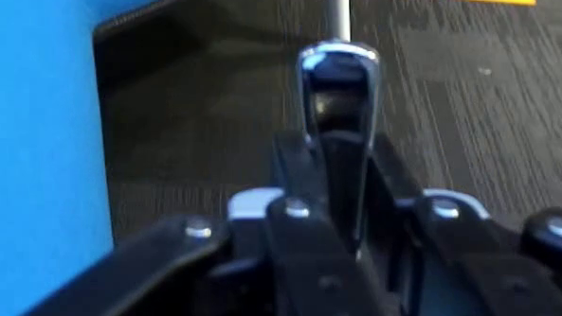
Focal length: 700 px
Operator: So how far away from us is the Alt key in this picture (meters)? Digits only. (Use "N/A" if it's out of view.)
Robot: N/A
Operator: 0.9 metres — is point [36, 87] closer than that to the camera?
Robot: Yes.
Operator: Say which is more distant from the camera: point [144, 170] or the shiny metal spoon. (Use "N/A" if it's out of view.)
Robot: point [144, 170]
